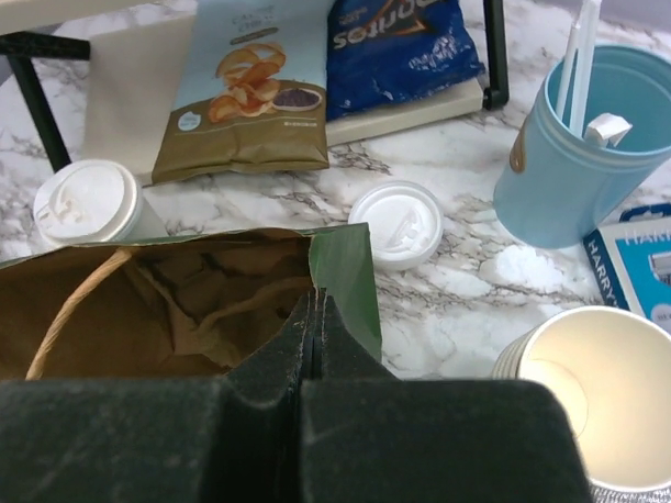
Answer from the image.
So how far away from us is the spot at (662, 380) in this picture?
Looks like 0.213 m.

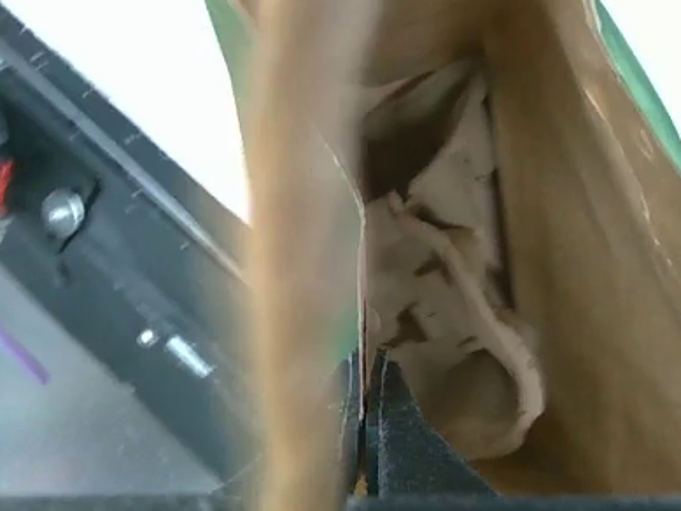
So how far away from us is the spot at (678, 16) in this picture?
Looks like 0.306 m.

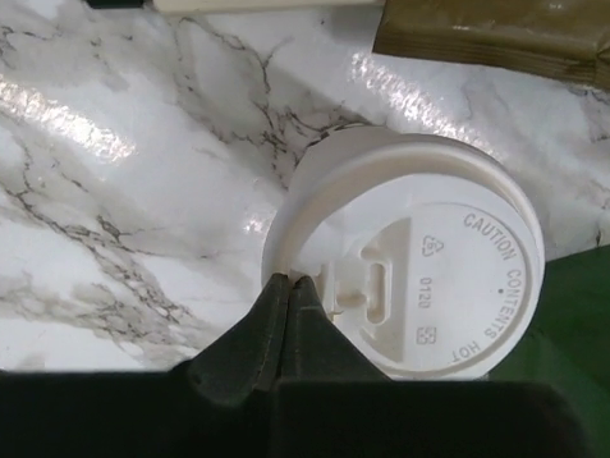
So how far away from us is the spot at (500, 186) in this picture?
Looks like 0.147 m.

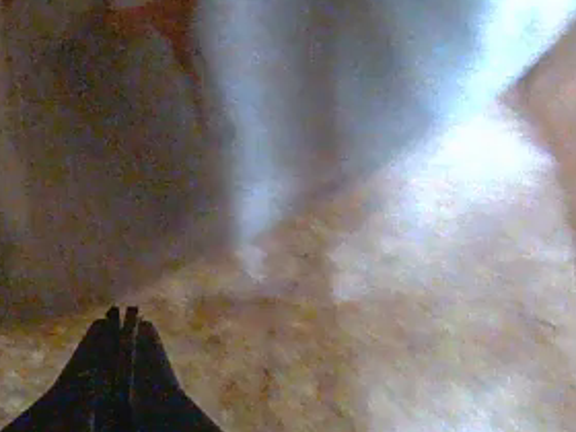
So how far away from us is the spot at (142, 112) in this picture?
Looks like 0.170 m.

